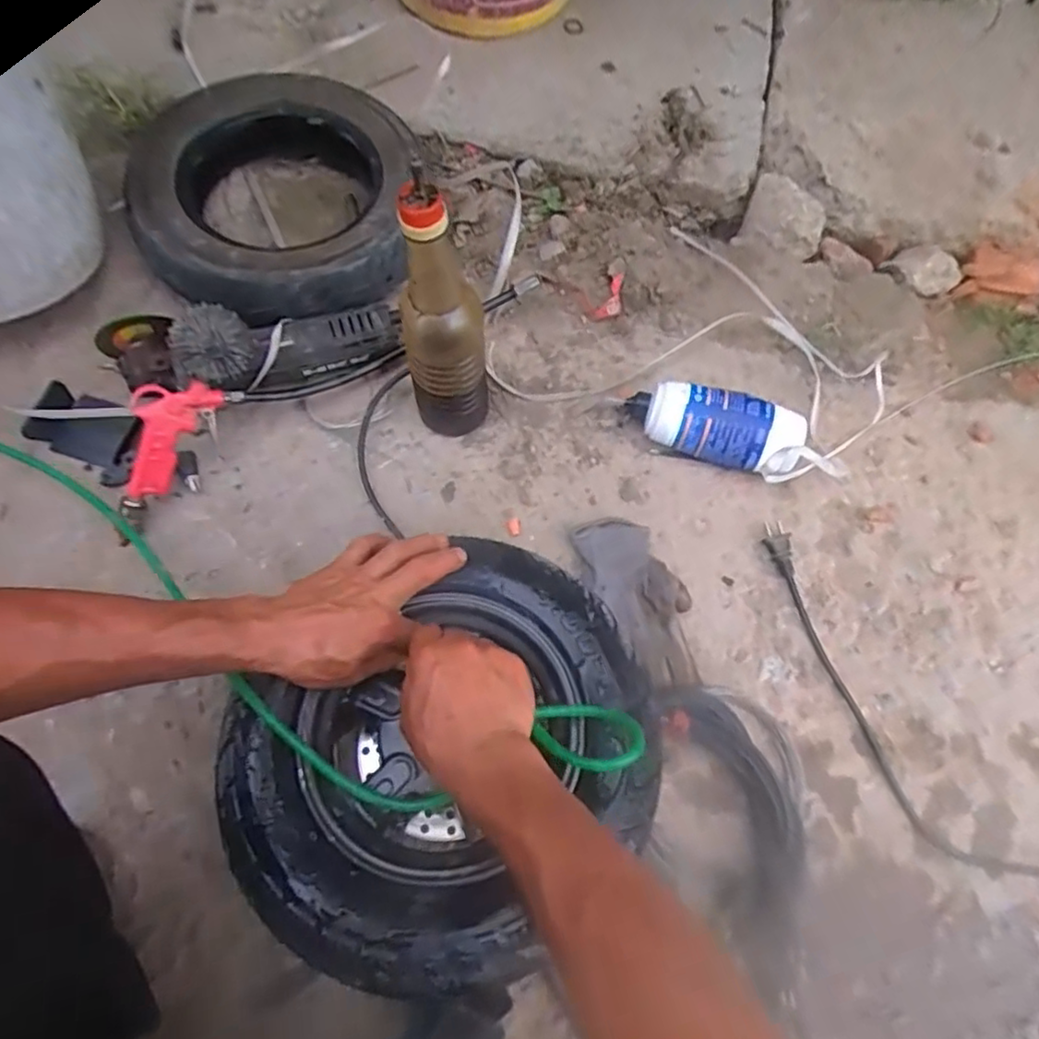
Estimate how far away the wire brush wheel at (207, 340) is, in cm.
64.0
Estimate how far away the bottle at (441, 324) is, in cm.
57.9
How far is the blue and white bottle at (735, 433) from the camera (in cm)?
68.6
